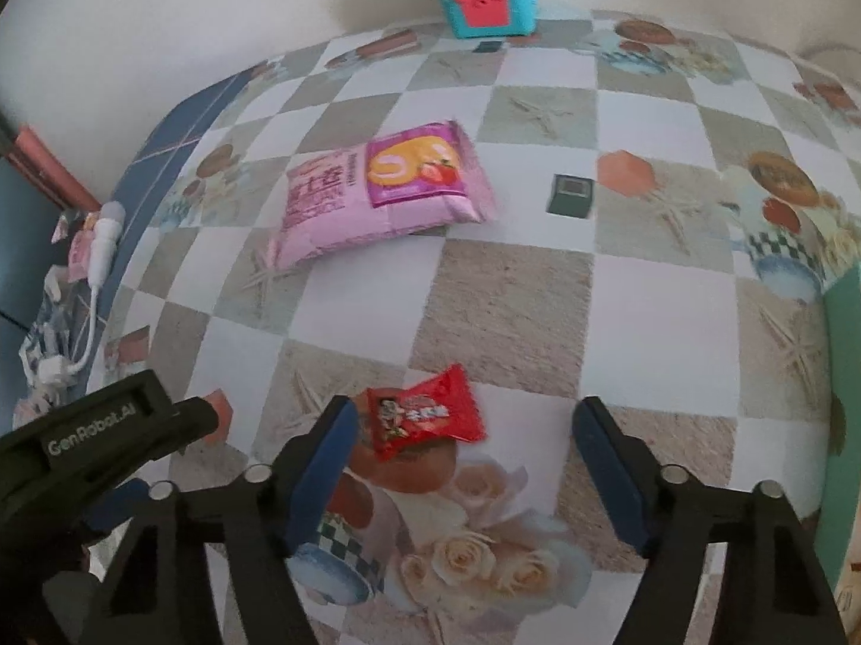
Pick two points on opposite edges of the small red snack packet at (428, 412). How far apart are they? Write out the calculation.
True size ≈ 3.8 cm
Edge pixels: (372, 429), (474, 400)
Size in pixels = √((474 - 372)² + (429 - 400)²) = 106 px
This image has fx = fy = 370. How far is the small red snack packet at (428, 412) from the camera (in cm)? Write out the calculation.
Distance = focal length · true size / size in pixels = 370 · 3.8 / 106 = 13.3 cm
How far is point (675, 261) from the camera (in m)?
0.135
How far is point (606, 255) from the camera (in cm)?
14.3
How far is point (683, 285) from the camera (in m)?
0.130
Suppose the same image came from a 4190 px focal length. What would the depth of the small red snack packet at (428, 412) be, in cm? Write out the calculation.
Distance = focal length · true size / size in pixels = 4190 · 3.8 / 106 = 150.2 cm
